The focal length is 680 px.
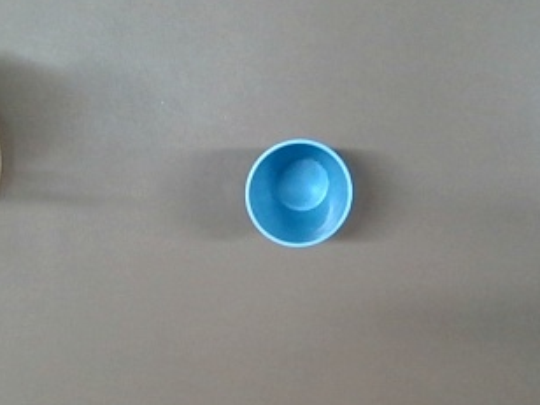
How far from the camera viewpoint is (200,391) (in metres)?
0.63

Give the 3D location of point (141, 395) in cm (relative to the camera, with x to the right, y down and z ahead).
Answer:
(-12.2, 18.3, 63.1)

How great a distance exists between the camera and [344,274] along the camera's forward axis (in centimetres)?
60.8

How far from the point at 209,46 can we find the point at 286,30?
67 millimetres

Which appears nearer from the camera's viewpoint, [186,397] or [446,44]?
[446,44]

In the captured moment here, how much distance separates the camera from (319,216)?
1.906 ft

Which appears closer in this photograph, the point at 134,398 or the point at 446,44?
the point at 446,44

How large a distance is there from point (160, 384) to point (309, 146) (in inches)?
10.45

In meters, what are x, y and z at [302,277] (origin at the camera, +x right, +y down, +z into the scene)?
(0.029, 0.069, 0.610)

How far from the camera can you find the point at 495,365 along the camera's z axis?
60.7 cm

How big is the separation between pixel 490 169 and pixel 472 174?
0.02m

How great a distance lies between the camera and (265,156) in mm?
559

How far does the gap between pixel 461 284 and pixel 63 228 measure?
362 mm

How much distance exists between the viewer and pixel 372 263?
0.60m

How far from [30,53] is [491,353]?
489 mm

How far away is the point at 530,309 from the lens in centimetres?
60.0

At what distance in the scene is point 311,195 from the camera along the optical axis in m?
0.59

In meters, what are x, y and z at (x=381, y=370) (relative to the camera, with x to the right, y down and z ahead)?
(0.103, 0.155, 0.614)

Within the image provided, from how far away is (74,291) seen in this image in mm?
624

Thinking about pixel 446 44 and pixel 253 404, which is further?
pixel 253 404

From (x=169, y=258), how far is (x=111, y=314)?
7.7cm
